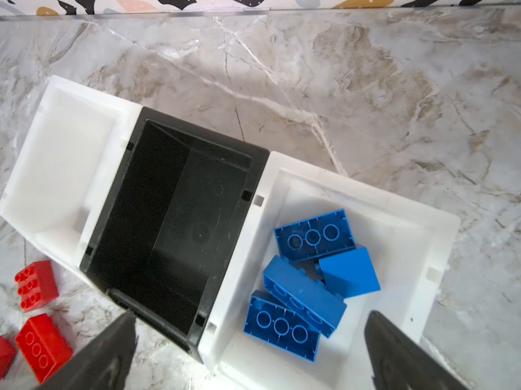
Q: If this photo were printed across a two-page spread, which page would the black bin at pixel 161,246 be on, right or left?
A: left
Q: Should the robot plan a wider path for the blue brick at pixel 303,294 than for the black bin at pixel 161,246?
A: no
Q: Along a one-metre shelf, which could you line up more of, end to end: the blue brick at pixel 303,294 or the black bin at pixel 161,246?
A: the blue brick
